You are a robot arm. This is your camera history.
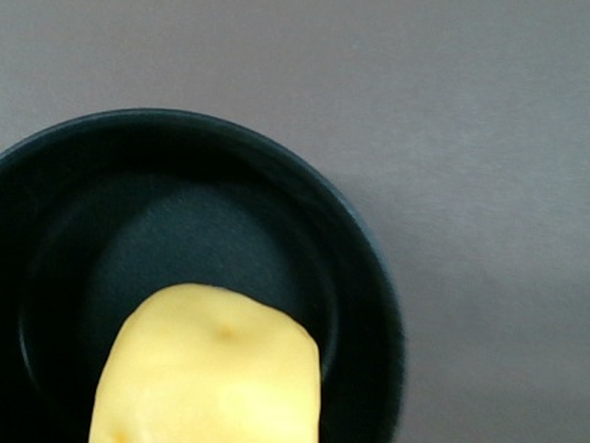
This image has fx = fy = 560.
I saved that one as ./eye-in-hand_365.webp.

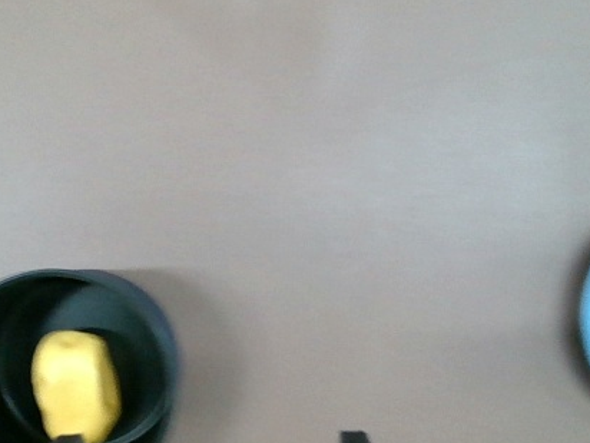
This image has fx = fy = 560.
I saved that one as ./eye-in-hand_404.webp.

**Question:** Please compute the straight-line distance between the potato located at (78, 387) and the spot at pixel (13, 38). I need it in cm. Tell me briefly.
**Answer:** Best guess: 29 centimeters.

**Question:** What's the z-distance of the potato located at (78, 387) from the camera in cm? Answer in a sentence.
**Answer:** The potato located at (78, 387) sits about 40 centimeters away.

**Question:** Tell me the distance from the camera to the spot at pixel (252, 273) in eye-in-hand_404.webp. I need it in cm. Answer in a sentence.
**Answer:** The spot at pixel (252, 273) in eye-in-hand_404.webp sits about 47 centimeters away.

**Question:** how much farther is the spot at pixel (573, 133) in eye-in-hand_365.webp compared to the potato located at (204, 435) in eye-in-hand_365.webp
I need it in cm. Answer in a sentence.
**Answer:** My estimate is 16 centimeters.

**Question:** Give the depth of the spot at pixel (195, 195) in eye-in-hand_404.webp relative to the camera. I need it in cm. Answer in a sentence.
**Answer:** The camera is 46 centimeters from the spot at pixel (195, 195) in eye-in-hand_404.webp.

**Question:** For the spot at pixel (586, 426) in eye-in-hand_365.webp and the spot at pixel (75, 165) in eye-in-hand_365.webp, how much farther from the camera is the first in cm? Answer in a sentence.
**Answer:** It's 7 centimeters deeper.

